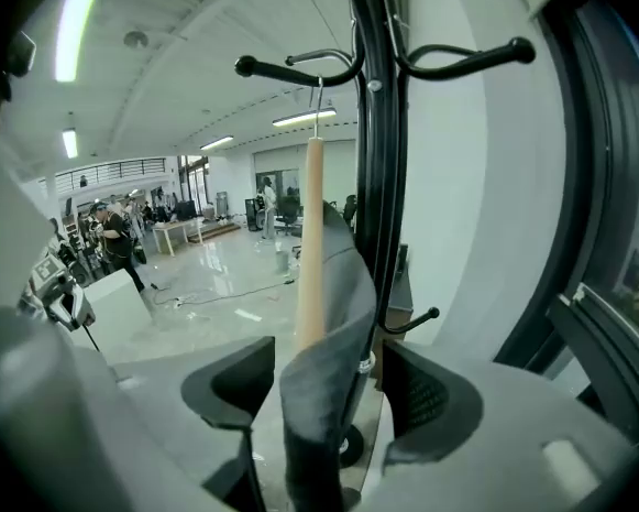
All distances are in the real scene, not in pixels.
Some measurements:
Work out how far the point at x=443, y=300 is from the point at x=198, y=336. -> 6.4 ft.
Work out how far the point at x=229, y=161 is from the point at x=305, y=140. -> 8.5 ft.
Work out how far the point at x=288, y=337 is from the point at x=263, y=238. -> 10.7 ft.
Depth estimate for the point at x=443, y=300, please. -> 1.3 ft.
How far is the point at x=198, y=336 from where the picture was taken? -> 4.4 ft.
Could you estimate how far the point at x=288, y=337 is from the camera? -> 4.6 ft.
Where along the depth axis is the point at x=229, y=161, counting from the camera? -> 14.8 ft.
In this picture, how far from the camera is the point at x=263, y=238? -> 13.8 ft.
